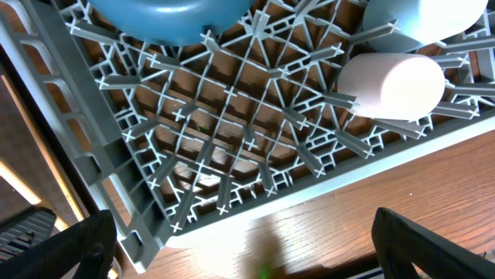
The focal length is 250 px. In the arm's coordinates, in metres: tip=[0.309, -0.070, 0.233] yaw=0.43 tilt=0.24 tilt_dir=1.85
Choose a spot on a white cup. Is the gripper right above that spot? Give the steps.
White cup: at (394, 80)
Where the gripper would land: (239, 130)
Gap right in the image ≈ 0.135 m
Gap up in the image ≈ 0.060 m
Image right, in the arm's axes = (cos(yaw), sin(yaw)) = (cos(0.43), sin(0.43)) = (0.909, 0.417)
Image up, in the arm's axes = (-sin(yaw), cos(yaw)) = (-0.417, 0.909)
Move = gap right × image right + gap up × image up = 0.135 × (0.909, 0.417) + 0.060 × (-0.417, 0.909) = (0.098, 0.111) m
New position = tip + move = (0.309, -0.070) + (0.098, 0.111) = (0.407, 0.041) m
Length of the move = √(0.098² + 0.111²) = 0.148 m
Lined up (within 0.02 m)? 0.148 ≥ 0.02, so no
